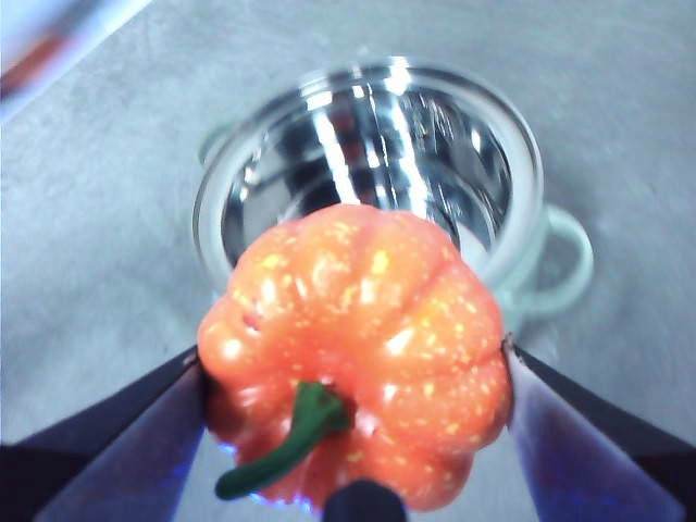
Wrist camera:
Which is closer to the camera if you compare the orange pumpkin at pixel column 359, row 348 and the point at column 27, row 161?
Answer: orange pumpkin at pixel column 359, row 348
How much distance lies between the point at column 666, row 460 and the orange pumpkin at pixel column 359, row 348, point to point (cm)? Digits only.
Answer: 5.5
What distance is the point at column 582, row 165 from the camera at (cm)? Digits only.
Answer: 47.4
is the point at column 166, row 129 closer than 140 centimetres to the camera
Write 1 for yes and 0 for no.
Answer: 1
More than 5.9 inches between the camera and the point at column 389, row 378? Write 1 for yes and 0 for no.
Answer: 0
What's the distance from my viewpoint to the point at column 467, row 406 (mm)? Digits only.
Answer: 96
